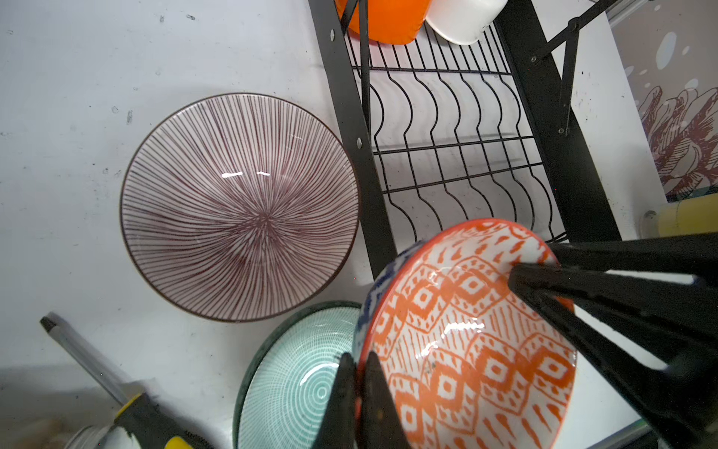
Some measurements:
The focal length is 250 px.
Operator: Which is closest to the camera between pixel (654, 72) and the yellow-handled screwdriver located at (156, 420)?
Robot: yellow-handled screwdriver located at (156, 420)
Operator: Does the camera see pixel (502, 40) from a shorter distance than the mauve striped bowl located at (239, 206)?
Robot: no
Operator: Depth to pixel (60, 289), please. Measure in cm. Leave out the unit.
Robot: 16.7
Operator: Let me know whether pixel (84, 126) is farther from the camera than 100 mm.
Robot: yes
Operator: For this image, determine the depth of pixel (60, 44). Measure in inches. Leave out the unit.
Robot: 7.8
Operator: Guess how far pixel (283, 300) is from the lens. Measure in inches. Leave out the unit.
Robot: 5.1
